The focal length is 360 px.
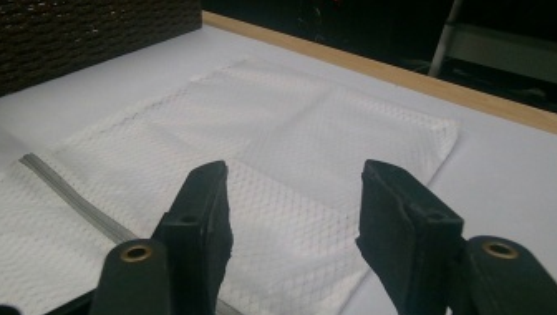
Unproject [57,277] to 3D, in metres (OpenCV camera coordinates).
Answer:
(-0.139, 0.076, 0.218)

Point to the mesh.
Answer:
(261, 173)

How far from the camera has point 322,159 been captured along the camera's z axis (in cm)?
32.7

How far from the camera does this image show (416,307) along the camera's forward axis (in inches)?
2.95

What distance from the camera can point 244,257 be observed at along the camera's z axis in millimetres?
236

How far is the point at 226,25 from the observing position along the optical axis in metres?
0.635

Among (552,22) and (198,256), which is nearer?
(198,256)

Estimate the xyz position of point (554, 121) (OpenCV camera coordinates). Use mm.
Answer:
(326, -42, 438)

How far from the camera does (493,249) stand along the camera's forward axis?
0.224 feet

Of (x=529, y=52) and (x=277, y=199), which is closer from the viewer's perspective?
(x=277, y=199)

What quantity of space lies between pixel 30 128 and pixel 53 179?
3.66 inches

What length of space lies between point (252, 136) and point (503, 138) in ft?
0.835

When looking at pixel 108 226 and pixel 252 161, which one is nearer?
pixel 108 226

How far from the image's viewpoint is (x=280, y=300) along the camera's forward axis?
0.717 ft

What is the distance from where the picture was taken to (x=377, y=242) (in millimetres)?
90

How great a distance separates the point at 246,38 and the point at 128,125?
27.3 centimetres

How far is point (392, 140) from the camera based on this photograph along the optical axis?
35.8 centimetres

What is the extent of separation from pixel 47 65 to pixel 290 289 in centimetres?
38.5
